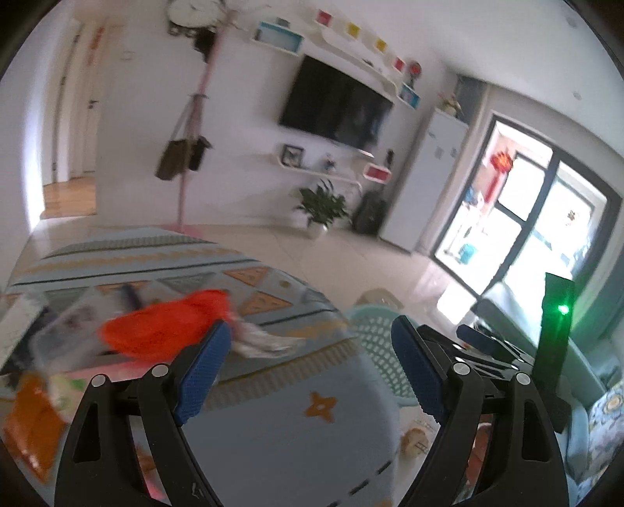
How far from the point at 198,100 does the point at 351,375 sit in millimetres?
1492

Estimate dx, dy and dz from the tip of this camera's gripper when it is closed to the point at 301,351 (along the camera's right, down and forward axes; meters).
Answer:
(-0.012, 0.077, 0.142)

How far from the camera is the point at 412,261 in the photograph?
256.8cm

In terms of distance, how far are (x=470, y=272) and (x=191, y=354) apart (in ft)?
12.28

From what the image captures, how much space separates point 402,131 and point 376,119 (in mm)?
475

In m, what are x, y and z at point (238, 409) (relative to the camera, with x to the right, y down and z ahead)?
(-0.070, 0.144, 0.189)

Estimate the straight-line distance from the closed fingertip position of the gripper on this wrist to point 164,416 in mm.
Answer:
94

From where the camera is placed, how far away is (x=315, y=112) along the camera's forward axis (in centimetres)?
162.7

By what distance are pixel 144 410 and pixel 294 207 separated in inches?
85.23

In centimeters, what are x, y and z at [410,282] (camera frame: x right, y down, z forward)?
(94.6, 22.5, 215.5)

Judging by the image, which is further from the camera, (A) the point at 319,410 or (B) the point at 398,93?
(B) the point at 398,93

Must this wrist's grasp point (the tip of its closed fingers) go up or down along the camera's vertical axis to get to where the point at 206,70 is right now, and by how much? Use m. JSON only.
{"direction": "up", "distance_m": 1.118}

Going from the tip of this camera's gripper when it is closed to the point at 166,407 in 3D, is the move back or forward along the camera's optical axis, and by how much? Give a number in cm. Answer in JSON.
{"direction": "back", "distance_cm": 8.1}

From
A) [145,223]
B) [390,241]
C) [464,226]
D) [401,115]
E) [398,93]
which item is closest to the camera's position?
[145,223]

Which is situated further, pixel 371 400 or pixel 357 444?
pixel 371 400

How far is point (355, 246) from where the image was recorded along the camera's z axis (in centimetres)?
234.9

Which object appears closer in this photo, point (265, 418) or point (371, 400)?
point (265, 418)

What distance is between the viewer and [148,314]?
16.9cm

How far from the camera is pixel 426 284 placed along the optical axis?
7.284 feet

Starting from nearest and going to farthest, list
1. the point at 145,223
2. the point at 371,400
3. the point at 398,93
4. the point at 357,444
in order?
1. the point at 357,444
2. the point at 371,400
3. the point at 145,223
4. the point at 398,93

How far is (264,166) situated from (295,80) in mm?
727

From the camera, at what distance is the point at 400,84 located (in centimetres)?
179.0

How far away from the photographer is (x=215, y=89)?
120.7 cm

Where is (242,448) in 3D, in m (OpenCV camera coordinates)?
(-0.061, 0.168, 0.156)

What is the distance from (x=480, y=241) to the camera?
3.25 meters

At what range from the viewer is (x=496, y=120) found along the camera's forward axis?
6.324 ft

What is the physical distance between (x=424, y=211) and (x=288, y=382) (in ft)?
8.66
